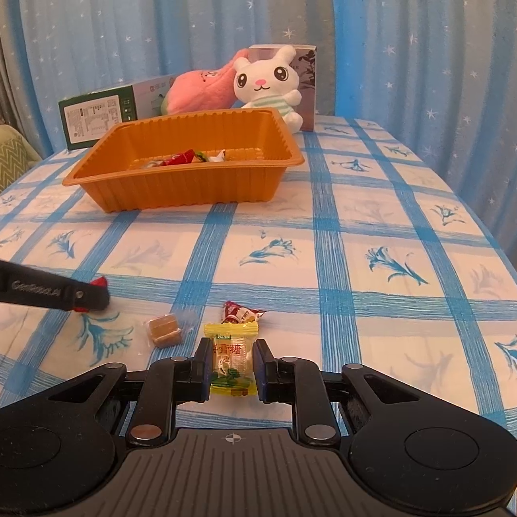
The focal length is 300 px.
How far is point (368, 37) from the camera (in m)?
0.519
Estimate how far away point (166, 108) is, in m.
0.568
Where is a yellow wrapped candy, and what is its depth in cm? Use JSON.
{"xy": [231, 360], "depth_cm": 13.2}
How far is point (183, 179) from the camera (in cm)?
30.4
